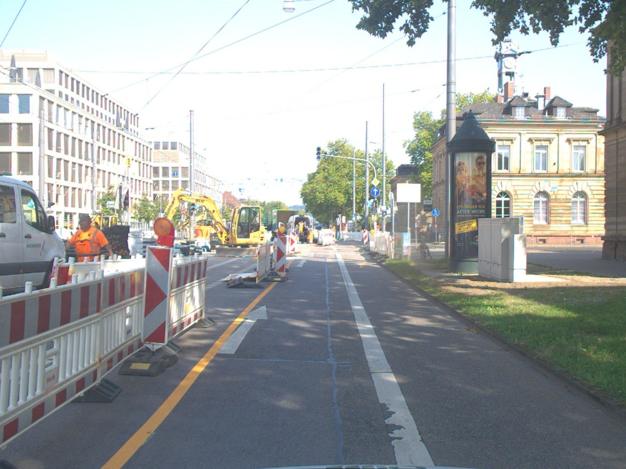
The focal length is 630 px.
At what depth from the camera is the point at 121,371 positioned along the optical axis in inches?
267

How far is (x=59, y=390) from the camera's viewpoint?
189 inches

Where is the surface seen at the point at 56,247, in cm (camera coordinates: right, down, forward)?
(-534, 27, 1343)

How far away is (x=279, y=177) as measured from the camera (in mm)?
54907

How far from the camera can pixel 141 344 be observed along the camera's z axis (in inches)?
285

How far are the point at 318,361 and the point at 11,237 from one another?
6976 millimetres

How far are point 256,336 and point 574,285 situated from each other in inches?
353

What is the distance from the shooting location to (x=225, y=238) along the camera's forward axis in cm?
3349

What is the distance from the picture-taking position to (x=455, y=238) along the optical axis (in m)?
21.5

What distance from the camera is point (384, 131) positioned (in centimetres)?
5541

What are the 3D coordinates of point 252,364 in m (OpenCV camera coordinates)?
(-0.70, 1.43, 7.35)

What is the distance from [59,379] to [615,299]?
10.1 metres

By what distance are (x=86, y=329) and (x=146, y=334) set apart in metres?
1.72

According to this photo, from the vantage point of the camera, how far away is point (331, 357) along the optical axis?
7911mm

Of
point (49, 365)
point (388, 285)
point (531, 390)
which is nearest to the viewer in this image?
point (49, 365)

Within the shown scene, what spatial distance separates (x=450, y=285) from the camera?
16113 mm

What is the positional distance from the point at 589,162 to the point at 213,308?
5036 centimetres

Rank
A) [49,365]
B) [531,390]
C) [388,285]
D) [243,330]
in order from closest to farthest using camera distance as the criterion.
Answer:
[49,365] → [531,390] → [243,330] → [388,285]

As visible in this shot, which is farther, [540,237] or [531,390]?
[540,237]

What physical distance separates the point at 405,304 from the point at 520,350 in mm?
5382

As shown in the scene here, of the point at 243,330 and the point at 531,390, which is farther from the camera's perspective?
the point at 243,330

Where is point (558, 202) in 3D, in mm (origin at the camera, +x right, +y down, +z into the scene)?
(21458, -2707, 54398)

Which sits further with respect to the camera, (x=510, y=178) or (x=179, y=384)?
(x=510, y=178)
